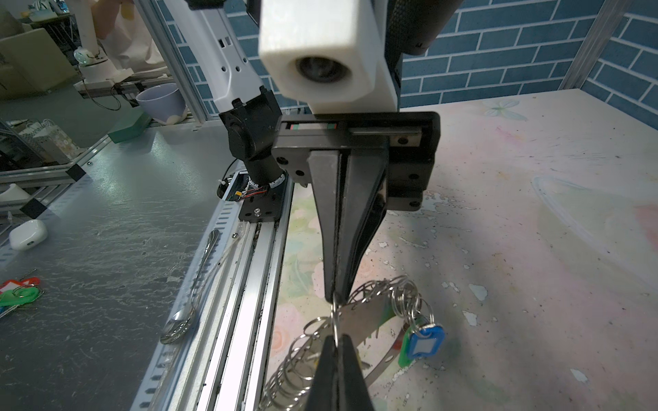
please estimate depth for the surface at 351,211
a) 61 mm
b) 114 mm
b

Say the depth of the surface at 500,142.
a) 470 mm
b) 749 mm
a

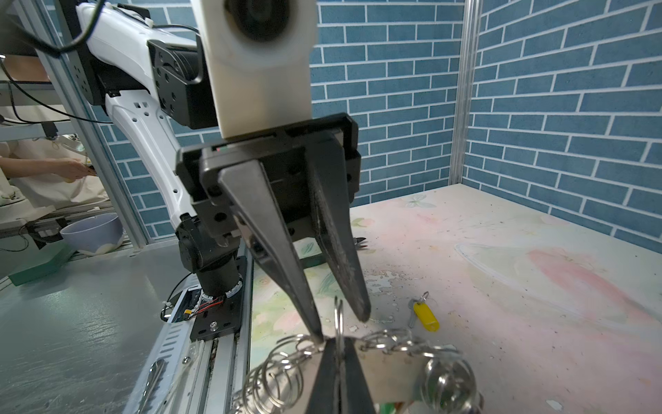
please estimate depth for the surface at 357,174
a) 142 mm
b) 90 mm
a

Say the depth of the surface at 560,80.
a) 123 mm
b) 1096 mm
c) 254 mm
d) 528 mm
d

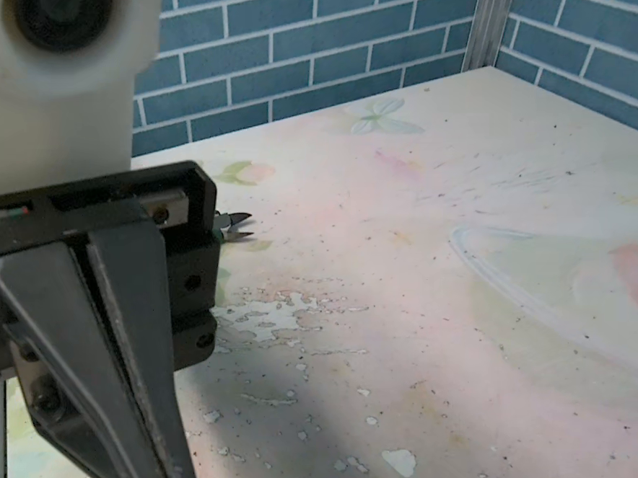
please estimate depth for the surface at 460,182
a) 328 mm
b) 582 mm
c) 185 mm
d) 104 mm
b

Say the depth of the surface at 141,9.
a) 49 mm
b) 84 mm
b

